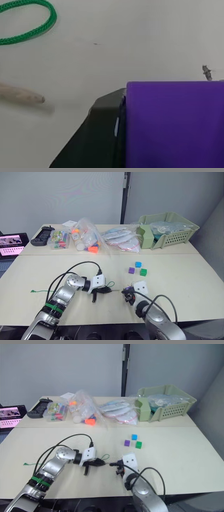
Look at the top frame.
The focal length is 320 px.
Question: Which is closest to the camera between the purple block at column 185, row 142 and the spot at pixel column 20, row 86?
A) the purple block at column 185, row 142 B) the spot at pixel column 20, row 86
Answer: A)

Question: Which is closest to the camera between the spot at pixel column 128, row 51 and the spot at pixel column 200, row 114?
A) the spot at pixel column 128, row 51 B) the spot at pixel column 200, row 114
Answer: B)

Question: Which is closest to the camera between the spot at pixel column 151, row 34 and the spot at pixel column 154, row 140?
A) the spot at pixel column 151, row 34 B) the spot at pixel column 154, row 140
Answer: B)

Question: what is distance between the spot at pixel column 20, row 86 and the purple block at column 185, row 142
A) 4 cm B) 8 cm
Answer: B)

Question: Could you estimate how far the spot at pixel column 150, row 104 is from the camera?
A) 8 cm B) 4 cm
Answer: A)

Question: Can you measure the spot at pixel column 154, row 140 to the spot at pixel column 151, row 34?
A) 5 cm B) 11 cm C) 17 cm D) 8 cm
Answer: D)

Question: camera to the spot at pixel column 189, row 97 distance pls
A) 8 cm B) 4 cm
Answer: A)

